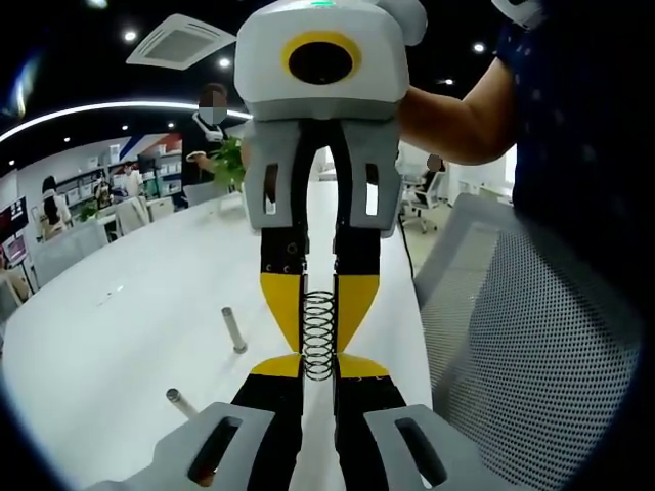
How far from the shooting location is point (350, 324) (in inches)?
4.09

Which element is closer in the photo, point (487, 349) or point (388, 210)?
point (388, 210)

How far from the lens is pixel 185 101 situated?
2612 millimetres

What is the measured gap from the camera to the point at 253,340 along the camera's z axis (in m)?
0.23

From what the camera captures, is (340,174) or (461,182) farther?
(461,182)

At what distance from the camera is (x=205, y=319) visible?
0.845 ft

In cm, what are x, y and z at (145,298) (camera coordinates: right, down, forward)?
(-32.8, 8.2, 29.1)

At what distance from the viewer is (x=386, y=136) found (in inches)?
3.94

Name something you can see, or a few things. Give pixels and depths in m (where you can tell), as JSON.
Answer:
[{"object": "mesh chair", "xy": [512, 338]}, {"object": "spring", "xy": [319, 336], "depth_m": 0.107}]

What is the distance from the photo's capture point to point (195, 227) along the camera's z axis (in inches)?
27.13

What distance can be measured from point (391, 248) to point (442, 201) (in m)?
4.70

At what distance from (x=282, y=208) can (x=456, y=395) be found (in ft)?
0.82

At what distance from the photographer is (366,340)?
232 millimetres

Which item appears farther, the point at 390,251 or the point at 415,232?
the point at 415,232

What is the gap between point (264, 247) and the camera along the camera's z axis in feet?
0.33

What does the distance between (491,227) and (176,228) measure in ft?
3.05

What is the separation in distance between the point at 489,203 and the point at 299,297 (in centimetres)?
26.3

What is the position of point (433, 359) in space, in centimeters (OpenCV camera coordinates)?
(14.7, 14.3, 24.1)
